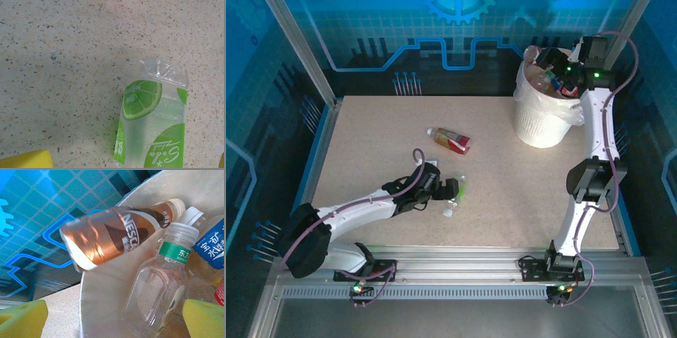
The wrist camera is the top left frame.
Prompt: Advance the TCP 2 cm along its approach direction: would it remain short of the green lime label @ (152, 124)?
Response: yes

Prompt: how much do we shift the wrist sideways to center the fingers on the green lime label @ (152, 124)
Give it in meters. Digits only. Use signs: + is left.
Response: -0.014

